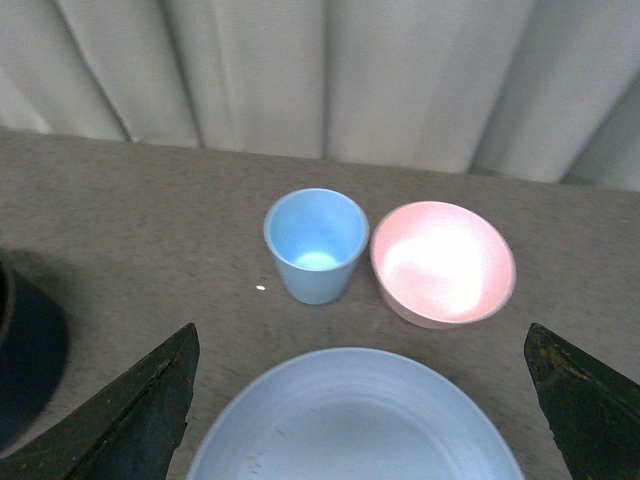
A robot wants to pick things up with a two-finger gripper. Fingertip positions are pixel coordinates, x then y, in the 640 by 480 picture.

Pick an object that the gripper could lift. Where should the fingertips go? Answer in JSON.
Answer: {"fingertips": [[261, 247], [371, 250]]}

